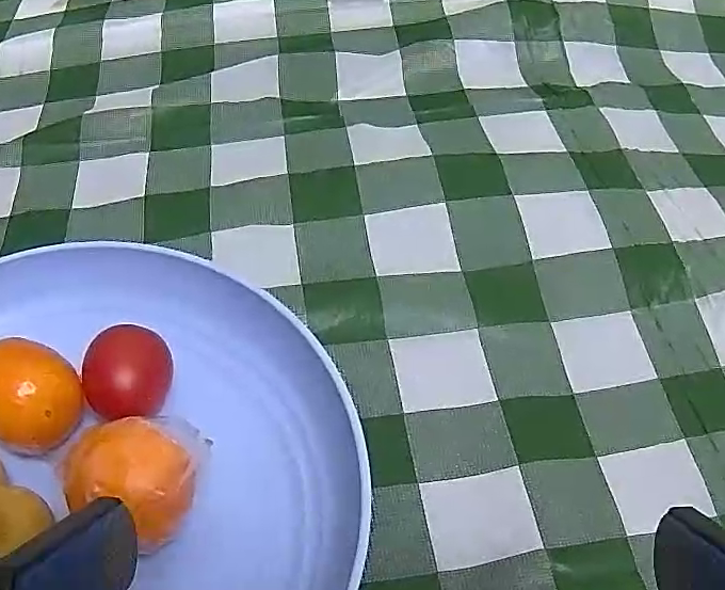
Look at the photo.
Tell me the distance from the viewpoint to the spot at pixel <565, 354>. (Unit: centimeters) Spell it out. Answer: Twenty-eight centimetres.
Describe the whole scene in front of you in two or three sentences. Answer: A pale blue round plate or shallow bowl sits on a green and white checkered cloth. It holds several round, fruit-like items, including a smooth red one, orange ones and a yellowish one partly cut off at the edge. The dark tips of my gripper show at the bottom corners, and the rest of the cloth is empty.
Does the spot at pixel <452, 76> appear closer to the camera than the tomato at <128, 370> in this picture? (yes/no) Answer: No.
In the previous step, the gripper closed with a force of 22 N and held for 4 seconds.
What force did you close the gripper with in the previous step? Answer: 22 N
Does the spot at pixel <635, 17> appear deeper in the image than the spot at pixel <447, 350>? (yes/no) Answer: Yes.
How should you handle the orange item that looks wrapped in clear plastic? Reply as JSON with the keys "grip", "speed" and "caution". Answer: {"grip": "gentle, around the sides", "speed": "slow", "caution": "the loose clear wrap may slip or snag, and neighbouring items are close by"}
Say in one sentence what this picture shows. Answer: It shows a light blue dish of round, colourful fruit-like items on a green and white checkered cloth, with dark gripper tips at the bottom corners.
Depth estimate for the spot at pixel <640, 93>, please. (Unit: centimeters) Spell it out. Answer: Thirty-eight centimetres.
